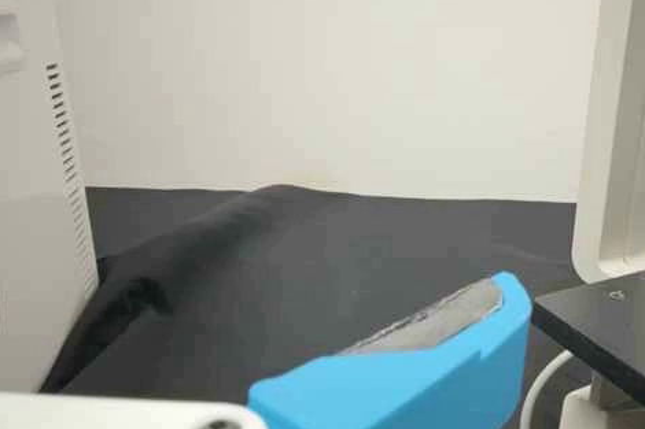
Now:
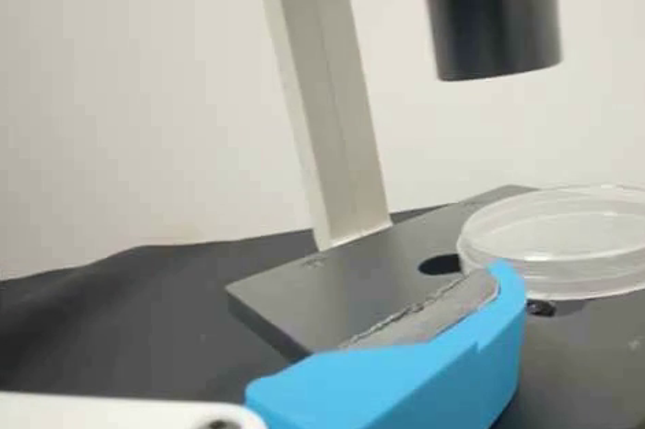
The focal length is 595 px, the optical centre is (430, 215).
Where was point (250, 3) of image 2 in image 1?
out of view
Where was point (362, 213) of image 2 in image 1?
[630, 239]
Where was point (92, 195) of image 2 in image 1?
[246, 128]
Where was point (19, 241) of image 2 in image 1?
[170, 156]
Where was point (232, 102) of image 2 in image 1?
[398, 67]
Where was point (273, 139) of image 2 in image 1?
[427, 111]
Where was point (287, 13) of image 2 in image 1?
[630, 33]
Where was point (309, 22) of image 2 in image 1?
out of view
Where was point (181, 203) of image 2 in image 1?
[325, 153]
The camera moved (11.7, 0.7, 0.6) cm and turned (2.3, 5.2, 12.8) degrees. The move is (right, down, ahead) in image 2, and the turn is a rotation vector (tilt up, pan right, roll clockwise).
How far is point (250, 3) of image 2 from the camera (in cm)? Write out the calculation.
In image 1: out of view, so can't triangulate
Depth by eye: about 81.1 cm
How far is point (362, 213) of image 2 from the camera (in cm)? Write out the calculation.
In image 1: (630, 239)
Lens distortion: small
Corrected for the turn = (630, 239) rotated by (-2.3, -5.2, -12.8) degrees = (575, 224)
Disparity in x = 575 - 362 = 213 px
Pixels from centre = 575 - 430 = 145 px
Depth = (focal length * move right - pixels from centre * move ahead) / disparity = (595 * 11.7 - 145 * 0.6) / 213 = (6961.5 - 87) / 213 = 6874.5 / 213 = 32.3 cm
